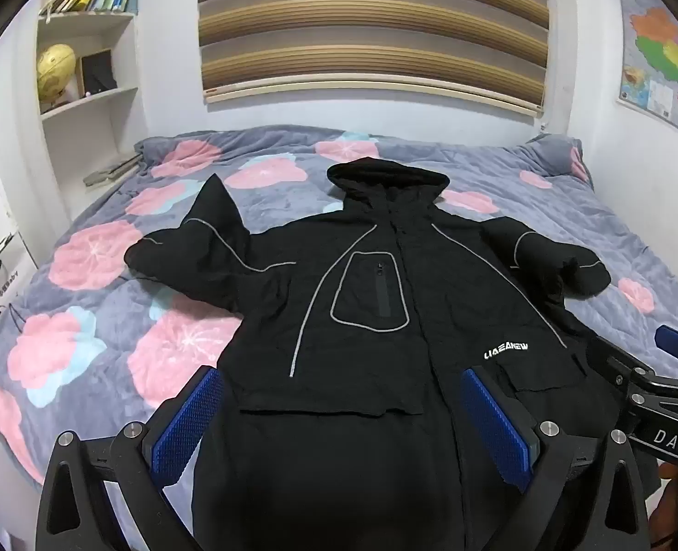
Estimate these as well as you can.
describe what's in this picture A black hooded jacket is laid out on a bed with a grey and pink floral cover, with gripper fingers with blue pads in the foreground and a window and shelves behind.
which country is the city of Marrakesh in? Marrakesh is in Morocco.
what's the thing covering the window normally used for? It's used to block or let in light and give privacy.
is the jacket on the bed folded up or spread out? Spread out
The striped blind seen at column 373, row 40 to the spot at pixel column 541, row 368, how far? Roughly 104.7 cm.
